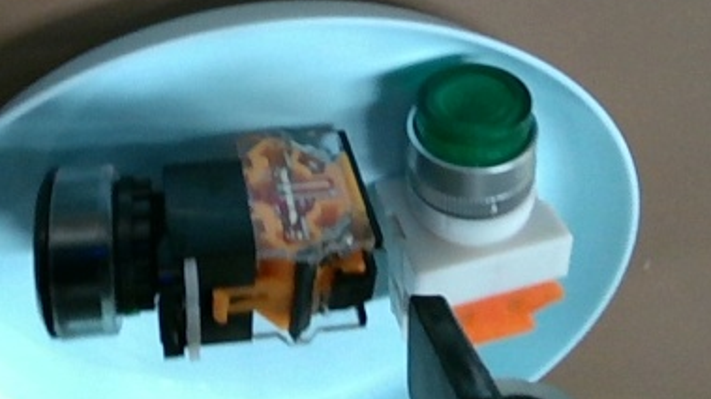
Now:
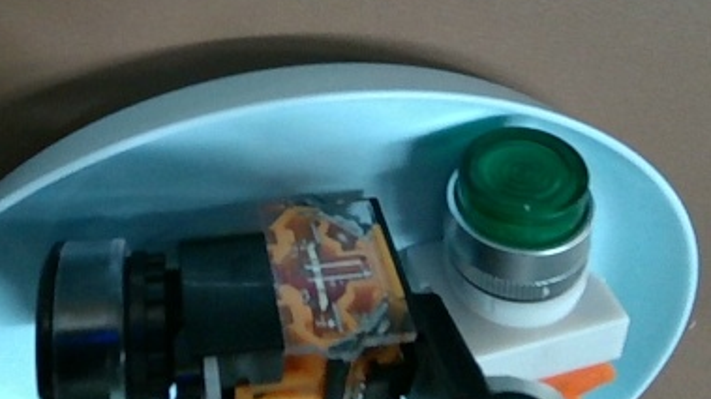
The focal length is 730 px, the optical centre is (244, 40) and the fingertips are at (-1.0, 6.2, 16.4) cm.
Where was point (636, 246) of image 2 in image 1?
[582, 178]
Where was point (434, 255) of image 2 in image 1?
[398, 187]
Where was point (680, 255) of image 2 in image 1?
[621, 184]
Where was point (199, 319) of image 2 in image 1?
[180, 228]
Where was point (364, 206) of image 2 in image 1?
[333, 138]
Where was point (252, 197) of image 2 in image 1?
[230, 129]
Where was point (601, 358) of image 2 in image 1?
[549, 276]
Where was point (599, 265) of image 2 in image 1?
[546, 191]
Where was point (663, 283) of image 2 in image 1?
[608, 213]
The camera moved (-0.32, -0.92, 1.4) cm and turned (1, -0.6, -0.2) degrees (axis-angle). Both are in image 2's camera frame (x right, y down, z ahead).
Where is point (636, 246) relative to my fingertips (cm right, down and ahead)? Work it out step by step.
In image 1: (582, 178)
Lens distortion: small
With the camera's turn undone = (582, 178) rotated by (-1, 0.6, 0.2) degrees = (592, 193)
Disparity in y = 193 − 246 = -53 px
Pixels from centre = 193 − 40 = 153 px
Depth = (focal length × move down − pixels from centre × move ahead) / disparity = (730 × (-0.92) − 153 × 1.4) / (-53) = (-671.6 − 214.2) / (-53) = -885.8 / (-53) = 16.7 cm
Right of the camera ≈ 9.1 cm
Down from the camera ≈ 4.8 cm
Offset = (right, down, depth) − fingertips = (9.1, 4.8, 16.7) − (-1.0, 6.2, 16.4) = (10.1, -1.4, 0.3) cm
If I closed now, would that point be between the fingertips? no
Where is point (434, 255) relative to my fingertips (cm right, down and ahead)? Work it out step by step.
In image 1: (398, 187)
Lens distortion: small
With the camera's turn undone = (398, 187) rotated by (-1, 0.6, 0.2) degrees = (406, 201)
Disparity in y = 201 − 255 = -54 px
Pixels from centre = 201 − 40 = 161 px
Depth = (focal length × move down − pixels from centre × move ahead) / disparity = (730 × (-0.92) − 161 × 1.4) / (-54) = (-671.6 − 225.4) / (-54) = -897 / (-54) = 16.6 cm
Right of the camera = (x − centre x) × depth / focal length = (434 − 244) × 16.6 / 730 = 4.3 cm
Down from the camera = (y − centre y) × depth / focal length = (255 − 40) × 16.6 / 730 = 4.9 cm
Offset = (right, down, depth) − fingertips = (4.3, 4.9, 16.6) − (-1.0, 6.2, 16.4) = (5.3, -1.3, 0.2) cm
If I closed now, would that point be between the fingertips? no
